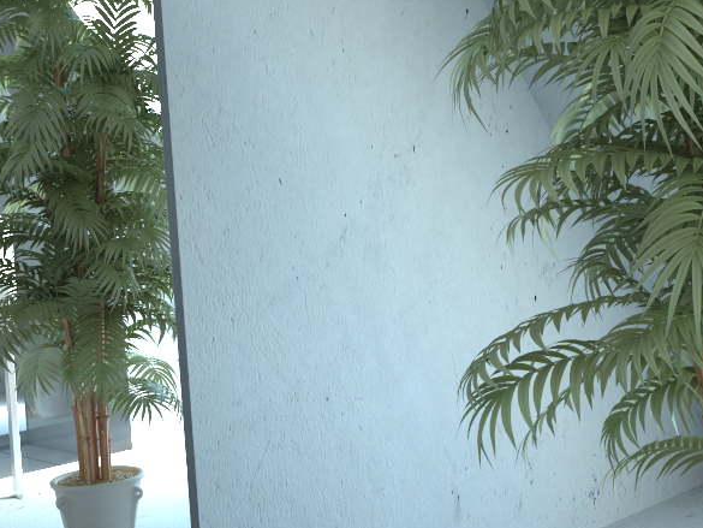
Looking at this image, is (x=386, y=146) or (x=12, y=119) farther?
(x=386, y=146)

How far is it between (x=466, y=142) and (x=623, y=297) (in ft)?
4.18

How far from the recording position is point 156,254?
7.26ft

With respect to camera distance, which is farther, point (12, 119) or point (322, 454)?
point (322, 454)

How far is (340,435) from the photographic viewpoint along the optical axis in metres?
2.53

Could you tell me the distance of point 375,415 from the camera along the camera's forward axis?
8.58 feet

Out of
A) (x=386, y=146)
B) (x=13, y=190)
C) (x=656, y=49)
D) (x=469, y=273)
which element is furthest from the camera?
(x=469, y=273)

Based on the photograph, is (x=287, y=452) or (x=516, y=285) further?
(x=516, y=285)

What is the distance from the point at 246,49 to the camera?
93.3 inches

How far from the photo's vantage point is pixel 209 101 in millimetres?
2295

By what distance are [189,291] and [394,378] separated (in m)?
0.65

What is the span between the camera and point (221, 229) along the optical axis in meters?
2.31

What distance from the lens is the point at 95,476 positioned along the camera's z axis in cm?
210

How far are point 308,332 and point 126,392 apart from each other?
48 cm

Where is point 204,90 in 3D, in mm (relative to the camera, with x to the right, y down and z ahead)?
(-317, -374, 2288)

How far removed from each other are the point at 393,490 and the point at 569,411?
755 mm

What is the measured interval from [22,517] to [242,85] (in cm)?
101

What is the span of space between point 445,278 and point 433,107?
1.48 ft

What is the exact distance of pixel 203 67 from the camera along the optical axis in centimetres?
229

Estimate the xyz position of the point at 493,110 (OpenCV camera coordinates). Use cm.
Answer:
(40, -43, 296)

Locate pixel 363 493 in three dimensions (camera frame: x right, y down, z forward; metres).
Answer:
(0.03, 0.55, 2.58)

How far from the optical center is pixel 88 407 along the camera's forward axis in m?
2.10

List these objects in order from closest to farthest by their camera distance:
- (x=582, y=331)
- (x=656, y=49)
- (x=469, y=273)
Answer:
(x=656, y=49)
(x=469, y=273)
(x=582, y=331)
